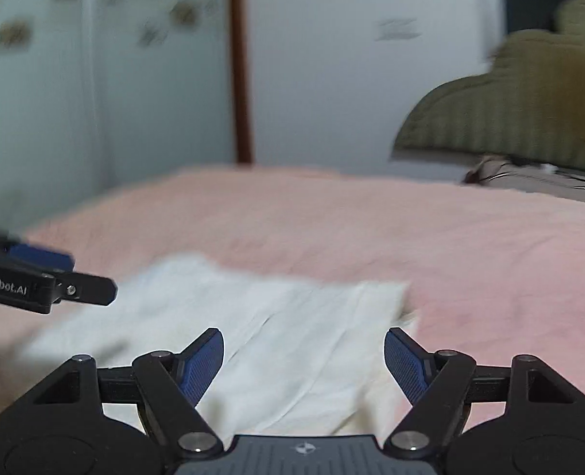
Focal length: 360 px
The spot at pixel (x=353, y=7) sits 129.8 centimeters from the camera.
Looking through the camera, the spot at pixel (x=77, y=201) is about 99.5 centimeters away.
Of the spot at pixel (x=402, y=9) and the spot at pixel (x=49, y=224), the lower depth value goes to the spot at pixel (x=49, y=224).
Measured point to point, the spot at pixel (x=67, y=96) and the spot at pixel (x=467, y=226) are 111.0 centimeters apart.
The spot at pixel (x=67, y=96) appears at a camera distance of 89.6 centimeters.
